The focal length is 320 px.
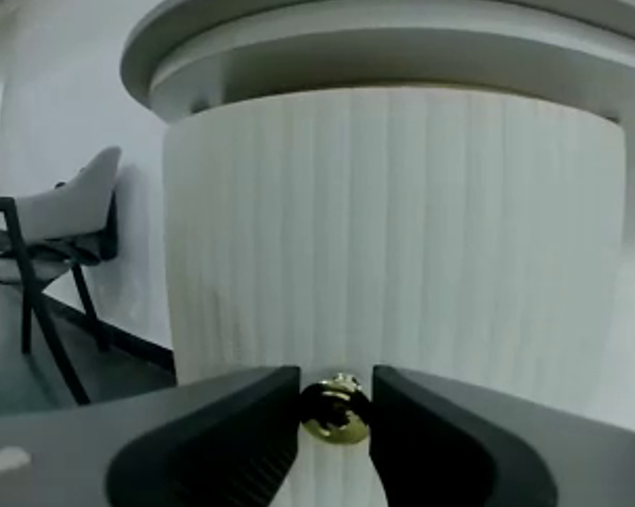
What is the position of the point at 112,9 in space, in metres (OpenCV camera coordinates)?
(-0.871, -0.969, 0.947)

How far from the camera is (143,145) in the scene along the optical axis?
3.110 feet

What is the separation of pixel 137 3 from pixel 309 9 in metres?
1.33

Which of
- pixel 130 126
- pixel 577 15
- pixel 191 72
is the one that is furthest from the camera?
pixel 130 126

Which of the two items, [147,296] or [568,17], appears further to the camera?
[147,296]

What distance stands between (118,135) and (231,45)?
1144mm

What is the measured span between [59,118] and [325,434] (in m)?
1.72

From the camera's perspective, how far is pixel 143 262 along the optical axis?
102.8 centimetres

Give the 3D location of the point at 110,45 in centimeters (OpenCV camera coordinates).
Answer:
(-84.0, -79.3, 96.6)

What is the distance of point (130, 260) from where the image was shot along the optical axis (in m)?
1.05

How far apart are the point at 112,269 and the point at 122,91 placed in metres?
0.66

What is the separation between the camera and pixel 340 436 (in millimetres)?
108

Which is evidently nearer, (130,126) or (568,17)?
(568,17)

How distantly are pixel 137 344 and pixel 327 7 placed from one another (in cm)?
128.8

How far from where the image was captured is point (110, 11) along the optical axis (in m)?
0.95

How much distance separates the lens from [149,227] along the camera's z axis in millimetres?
988

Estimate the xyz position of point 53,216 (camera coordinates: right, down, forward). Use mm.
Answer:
(-678, -75, 681)

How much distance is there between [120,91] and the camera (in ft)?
3.16

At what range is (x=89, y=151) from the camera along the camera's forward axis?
42.38 inches

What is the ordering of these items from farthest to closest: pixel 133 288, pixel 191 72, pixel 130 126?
pixel 133 288, pixel 130 126, pixel 191 72

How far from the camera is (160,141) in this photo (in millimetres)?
916

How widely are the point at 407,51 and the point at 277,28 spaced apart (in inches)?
2.36
